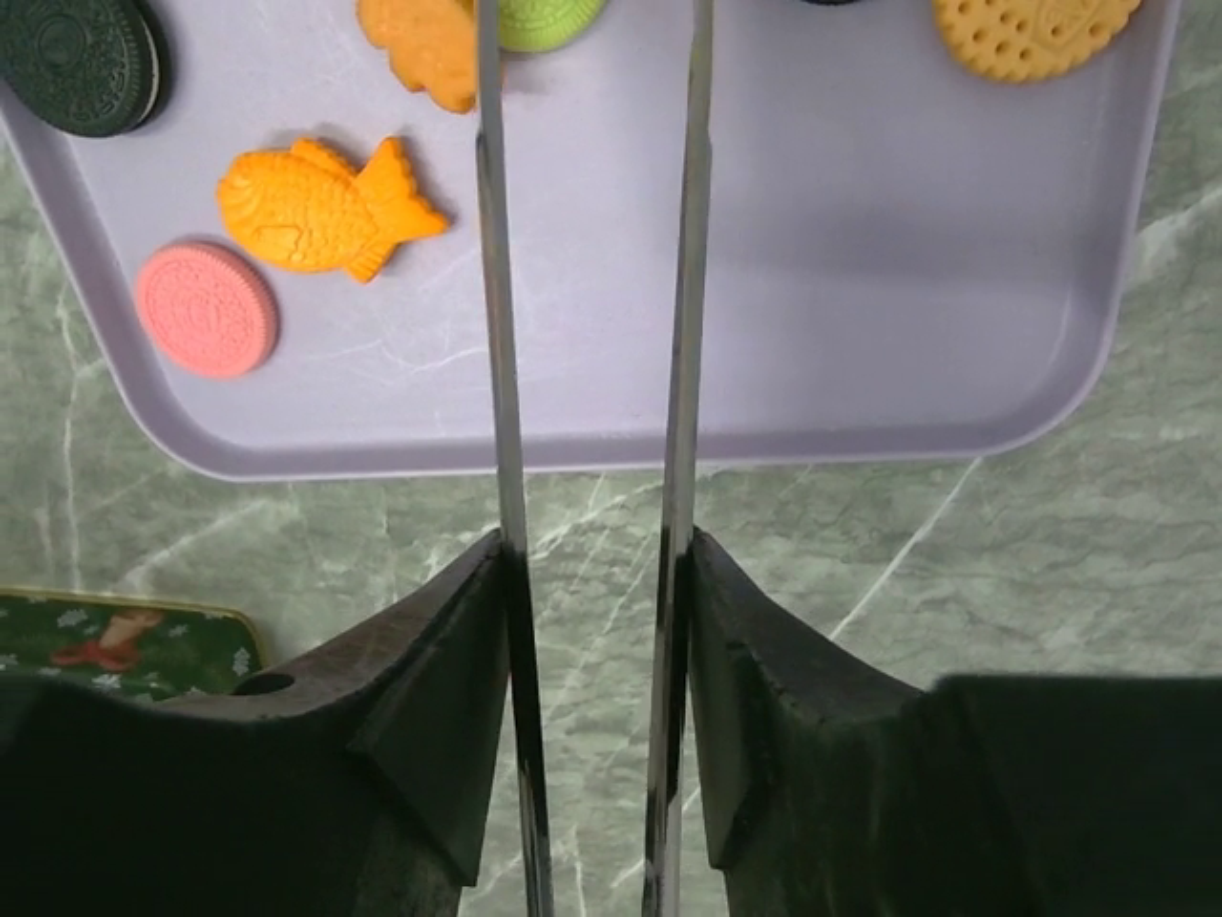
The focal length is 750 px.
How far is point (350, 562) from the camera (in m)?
0.292
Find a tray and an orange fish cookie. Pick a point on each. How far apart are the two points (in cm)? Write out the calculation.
Tray: at (923, 220), depth ≈ 20.5 cm
Orange fish cookie: at (298, 209), depth ≈ 20.8 cm
Difference in the image plane ≈ 17.3 cm
Depth difference = 20.8 − 20.5 = 0.3 cm
Total distance = √(difference in the image plane² + depth difference²) = √(17.3² + 0.3²) = 17.3 cm
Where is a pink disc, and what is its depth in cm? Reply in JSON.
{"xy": [205, 306], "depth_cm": 23.8}
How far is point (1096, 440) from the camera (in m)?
0.231
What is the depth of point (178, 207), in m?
0.229
